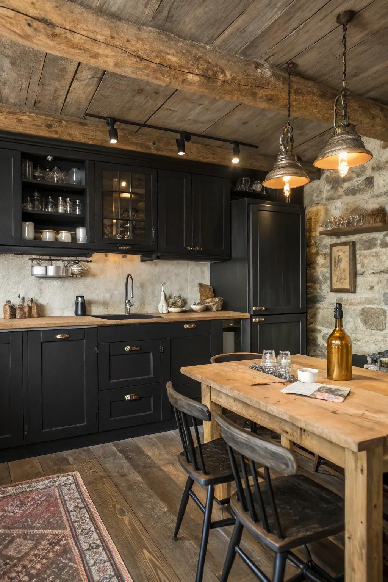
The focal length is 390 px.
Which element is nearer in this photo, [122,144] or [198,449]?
[198,449]

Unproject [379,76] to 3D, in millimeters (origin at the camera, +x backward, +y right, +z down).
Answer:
(-2904, 1370, -1582)

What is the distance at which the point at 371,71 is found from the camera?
112 inches

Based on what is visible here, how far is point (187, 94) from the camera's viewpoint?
308cm

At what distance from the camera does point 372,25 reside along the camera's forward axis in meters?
2.35

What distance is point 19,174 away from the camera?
3275 mm

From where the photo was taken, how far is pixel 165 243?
3906 millimetres

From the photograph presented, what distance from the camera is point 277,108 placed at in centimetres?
285

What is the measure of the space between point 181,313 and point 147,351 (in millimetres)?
788

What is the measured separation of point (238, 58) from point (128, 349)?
2.36 meters

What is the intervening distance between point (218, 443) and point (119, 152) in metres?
2.73

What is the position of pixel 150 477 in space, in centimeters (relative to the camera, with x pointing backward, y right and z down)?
(-267, -29, 127)

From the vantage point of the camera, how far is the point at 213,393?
214cm

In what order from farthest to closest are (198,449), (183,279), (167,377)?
1. (183,279)
2. (167,377)
3. (198,449)

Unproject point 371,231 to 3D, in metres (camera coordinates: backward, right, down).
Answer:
(-3.80, 1.71, -0.58)

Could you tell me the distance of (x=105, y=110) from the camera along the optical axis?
129 inches

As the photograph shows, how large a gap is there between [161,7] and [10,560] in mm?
2911

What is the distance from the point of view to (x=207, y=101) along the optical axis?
3219mm

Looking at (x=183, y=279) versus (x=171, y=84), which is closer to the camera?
(x=171, y=84)

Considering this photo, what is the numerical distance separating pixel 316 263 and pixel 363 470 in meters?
3.59

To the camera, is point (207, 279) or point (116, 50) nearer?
point (116, 50)

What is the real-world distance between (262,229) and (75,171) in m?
1.93

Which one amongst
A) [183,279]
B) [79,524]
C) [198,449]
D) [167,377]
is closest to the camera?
[198,449]
